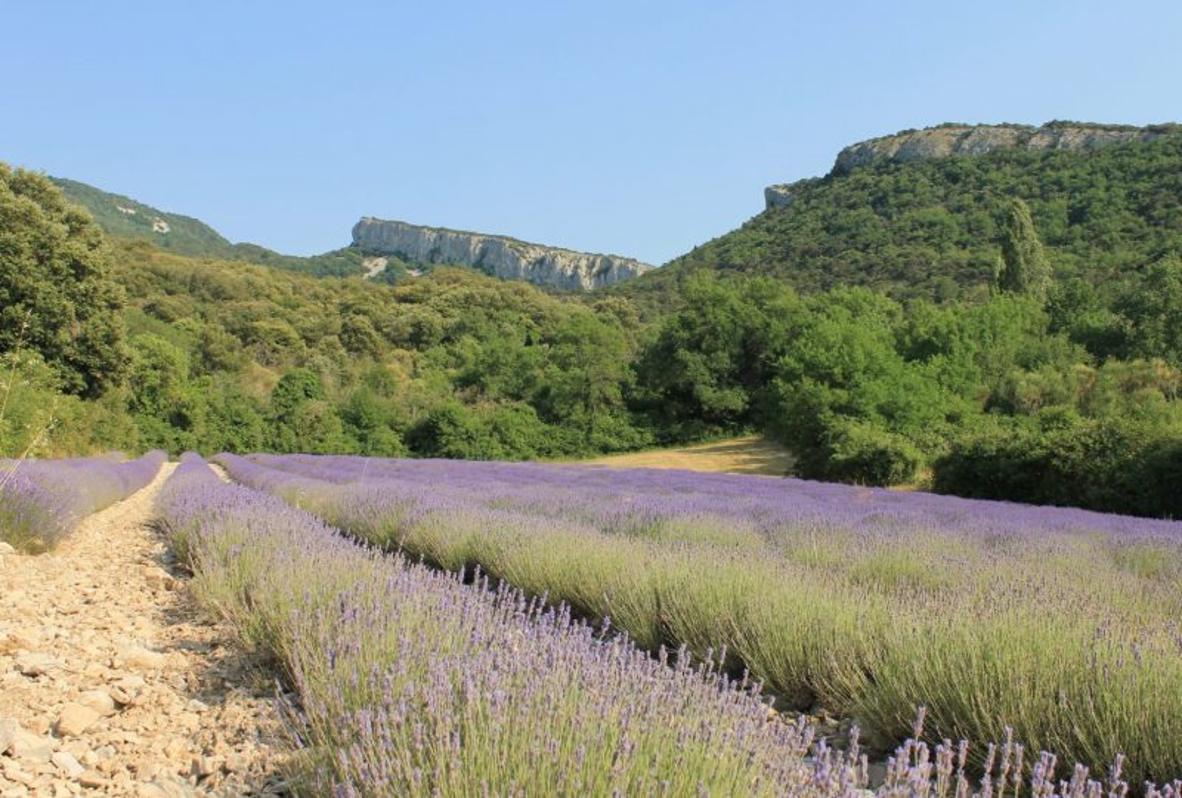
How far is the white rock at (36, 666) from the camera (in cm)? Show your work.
Endpoints: (15, 664), (57, 664)
Real size ≈ 16.2 cm
Size in the image = 57 - 15 = 42 px
Focal length ≈ 760 px
Depth = focal length * real size / size in the image = 760 * 16.2 / 42 = 293.1 cm
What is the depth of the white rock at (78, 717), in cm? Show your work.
Endpoints: (57, 719), (99, 719)
Real size ≈ 13.5 cm
Size in the image = 99 - 57 = 42 px
Depth = focal length * real size / size in the image = 760 * 13.5 / 42 = 244.3 cm
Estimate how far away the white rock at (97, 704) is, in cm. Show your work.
Endpoints: (80, 693), (114, 713)
Real size ≈ 13.2 cm
Size in the image = sqrt((114 - 80)^2 + (713 - 693)^2) = 39 px
Depth = focal length * real size / size in the image = 760 * 13.2 / 39 = 257.2 cm
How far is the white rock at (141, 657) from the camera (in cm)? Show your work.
Endpoints: (116, 655), (166, 661)
Real size ≈ 20.3 cm
Size in the image = sqrt((166 - 116)^2 + (661 - 655)^2) = 50 px
Depth = focal length * real size / size in the image = 760 * 20.3 / 50 = 308.6 cm
